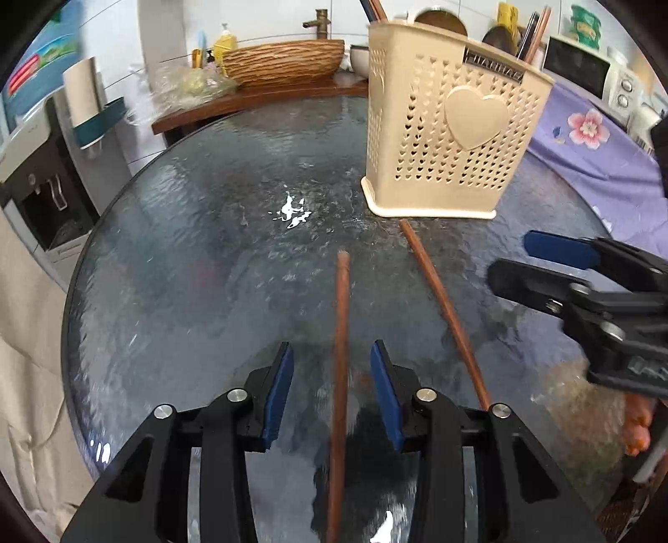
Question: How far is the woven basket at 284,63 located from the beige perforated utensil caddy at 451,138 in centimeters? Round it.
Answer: around 61 cm

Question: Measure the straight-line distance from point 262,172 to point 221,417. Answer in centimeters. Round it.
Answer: around 25 cm

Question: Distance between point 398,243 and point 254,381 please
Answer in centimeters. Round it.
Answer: around 14 cm

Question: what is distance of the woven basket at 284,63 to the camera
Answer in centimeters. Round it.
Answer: around 48 cm

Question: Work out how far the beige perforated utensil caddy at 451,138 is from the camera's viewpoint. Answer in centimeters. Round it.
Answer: around 15 cm

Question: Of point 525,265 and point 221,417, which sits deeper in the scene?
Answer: point 525,265

